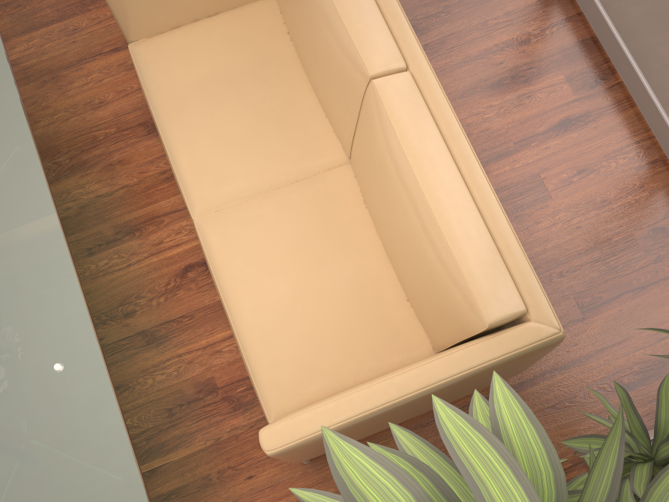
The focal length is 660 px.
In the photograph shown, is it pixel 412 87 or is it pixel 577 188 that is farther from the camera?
pixel 577 188

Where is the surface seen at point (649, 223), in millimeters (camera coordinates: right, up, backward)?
(1264, 109, -2671)

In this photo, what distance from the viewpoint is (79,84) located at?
3007mm

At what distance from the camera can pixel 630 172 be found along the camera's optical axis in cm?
275

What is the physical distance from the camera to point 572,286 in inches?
102

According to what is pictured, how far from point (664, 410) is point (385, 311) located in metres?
0.88

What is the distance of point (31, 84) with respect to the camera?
119 inches

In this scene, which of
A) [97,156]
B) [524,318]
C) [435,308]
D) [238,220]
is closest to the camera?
[524,318]

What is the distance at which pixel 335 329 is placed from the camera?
2149mm

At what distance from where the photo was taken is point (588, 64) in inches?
115

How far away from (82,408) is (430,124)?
132 cm

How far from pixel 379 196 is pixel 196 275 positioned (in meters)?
0.95

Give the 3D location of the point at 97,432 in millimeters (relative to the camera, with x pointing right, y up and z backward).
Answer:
(-707, -538, -1928)

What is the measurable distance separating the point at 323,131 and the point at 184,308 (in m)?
0.88

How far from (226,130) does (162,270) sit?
2.16ft

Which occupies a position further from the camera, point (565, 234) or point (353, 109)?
point (565, 234)

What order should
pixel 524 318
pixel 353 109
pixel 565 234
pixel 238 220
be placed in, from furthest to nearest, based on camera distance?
pixel 565 234 → pixel 238 220 → pixel 353 109 → pixel 524 318

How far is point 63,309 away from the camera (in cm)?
206

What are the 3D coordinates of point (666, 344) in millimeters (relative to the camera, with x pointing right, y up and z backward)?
(1270, -355, -2499)

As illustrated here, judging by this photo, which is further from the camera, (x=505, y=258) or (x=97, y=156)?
(x=97, y=156)

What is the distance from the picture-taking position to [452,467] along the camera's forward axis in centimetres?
71

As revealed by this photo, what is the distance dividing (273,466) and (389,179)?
45.9 inches

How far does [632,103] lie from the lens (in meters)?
2.86
